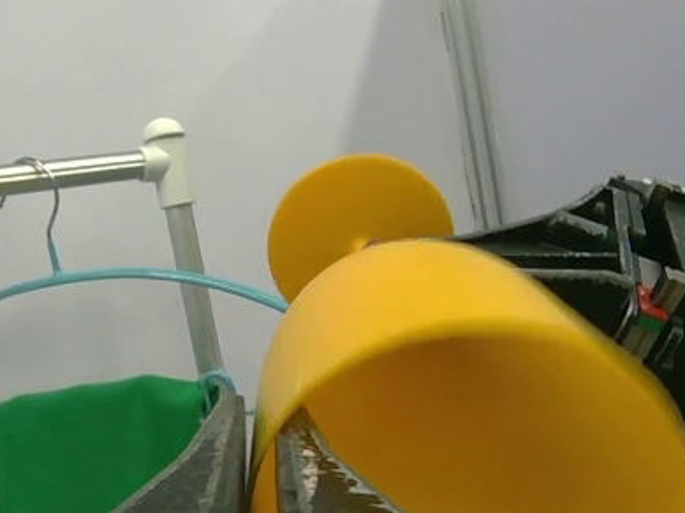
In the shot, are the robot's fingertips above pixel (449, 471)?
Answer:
yep
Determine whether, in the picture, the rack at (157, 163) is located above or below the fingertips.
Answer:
above
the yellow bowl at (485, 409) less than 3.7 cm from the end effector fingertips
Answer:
nope
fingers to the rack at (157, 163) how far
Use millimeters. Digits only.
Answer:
369
